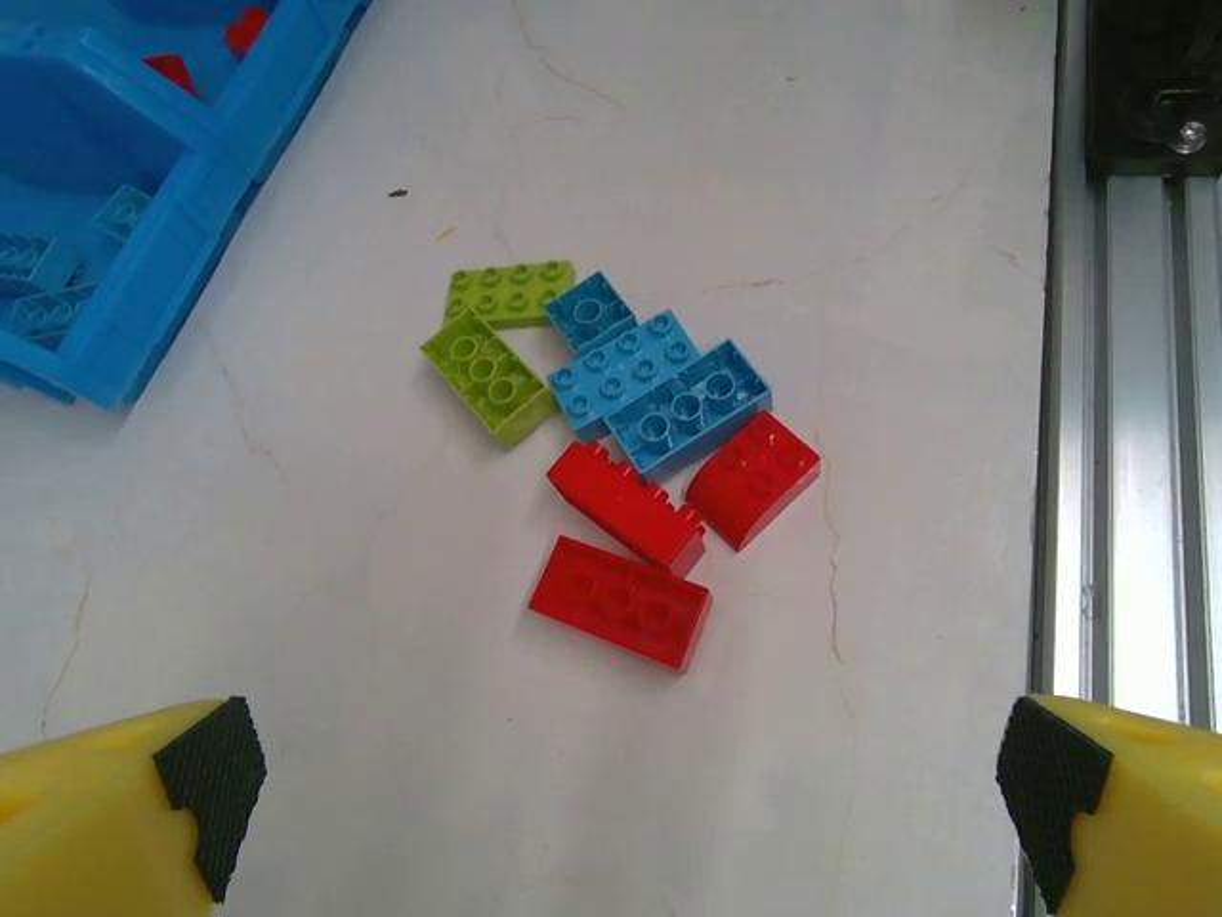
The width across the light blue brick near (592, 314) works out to 0.032 metres.
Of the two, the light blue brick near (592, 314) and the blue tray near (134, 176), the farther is the blue tray.
